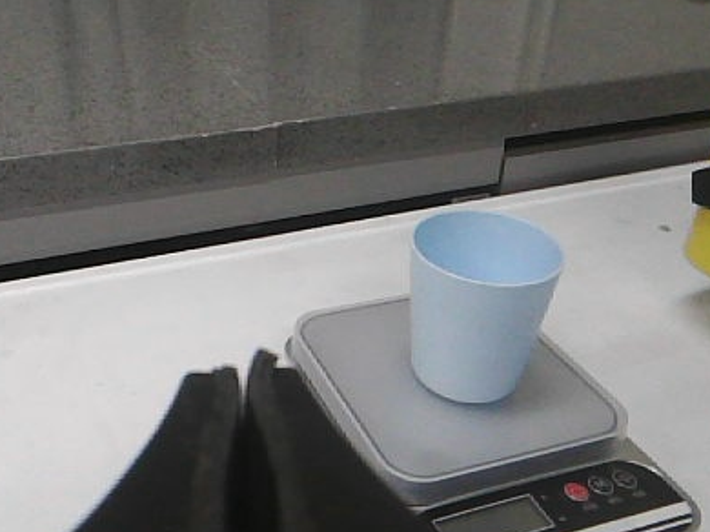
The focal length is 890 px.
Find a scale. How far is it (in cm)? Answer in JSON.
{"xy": [532, 481], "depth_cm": 44.8}
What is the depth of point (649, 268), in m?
0.67
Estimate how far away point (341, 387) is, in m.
0.49
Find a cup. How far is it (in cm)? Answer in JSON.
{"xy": [486, 330], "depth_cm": 44.1}
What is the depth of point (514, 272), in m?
0.48
